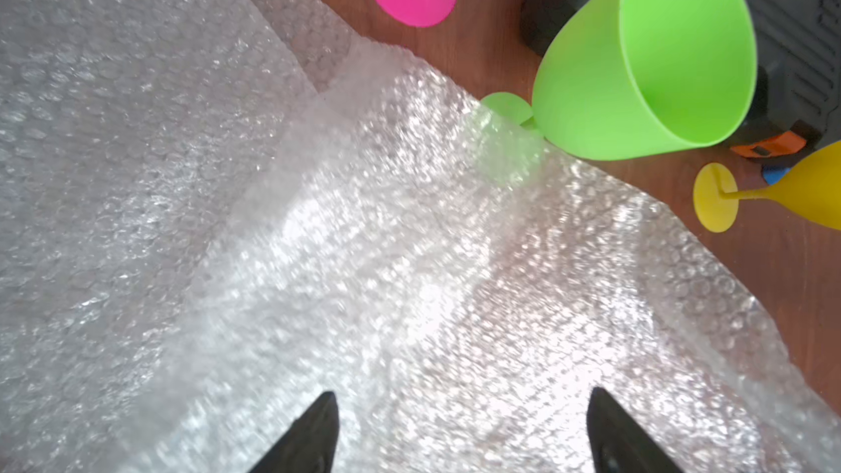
To grasp the bubble wrap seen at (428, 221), the jaws have to slide left.
